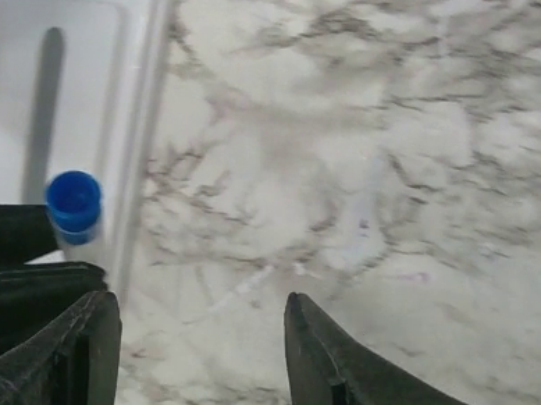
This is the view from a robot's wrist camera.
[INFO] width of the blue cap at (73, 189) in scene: 1.3 centimetres.
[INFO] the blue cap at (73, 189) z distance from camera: 14.3 centimetres.
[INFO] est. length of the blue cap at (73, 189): 1.8 centimetres.
